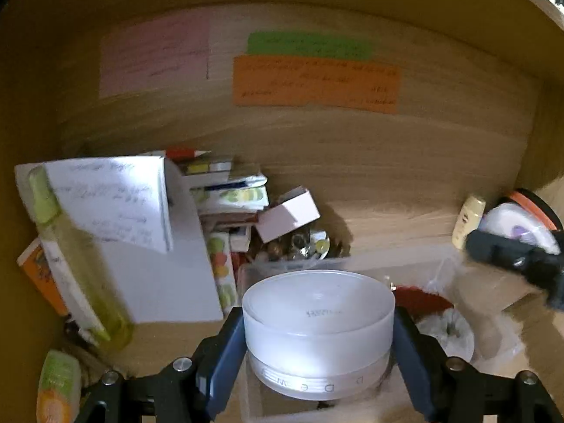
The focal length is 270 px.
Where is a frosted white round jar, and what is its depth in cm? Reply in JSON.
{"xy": [318, 323], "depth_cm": 9.2}
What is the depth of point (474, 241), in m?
0.141
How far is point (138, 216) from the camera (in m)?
0.148
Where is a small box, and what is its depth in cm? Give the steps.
Pixel: (289, 214)
Edges: (255, 229), (313, 200)
Size in the image = √((313 − 255)² + (229 − 200)²) = 65 px
Actual size ≈ 7.2 cm
Distance = focal length × actual size / size in the image = 270 × 7.2 / 65 = 29.9 cm
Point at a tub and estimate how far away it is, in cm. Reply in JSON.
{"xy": [519, 227], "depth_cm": 17.3}
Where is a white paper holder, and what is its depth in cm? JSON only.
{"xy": [163, 267], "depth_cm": 23.0}
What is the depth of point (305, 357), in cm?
8.4
